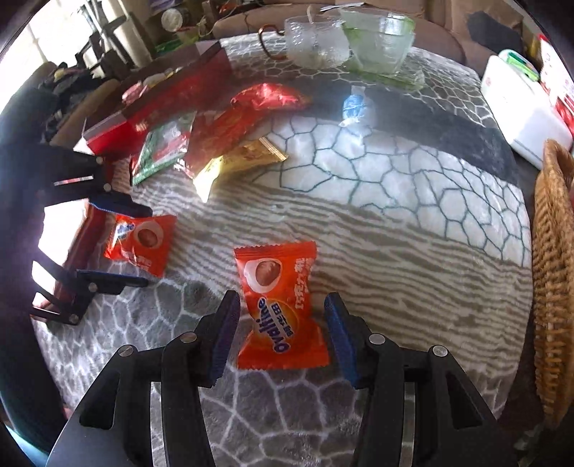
- the point at (106, 261) camera distance: 6.7 inches
- 3D distance between the point at (417, 192) and the point at (319, 264): 3.9 inches
- the point at (272, 182) vs the point at (319, 264) nearer: the point at (319, 264)
- closer one (the point at (438, 141), the point at (314, 79)): the point at (438, 141)
- the point at (417, 192) camera depth: 5.8 inches
- direct distance the point at (438, 141)–the point at (274, 373): 9.7 inches
- distance camera to the point at (274, 373): 4.5 inches
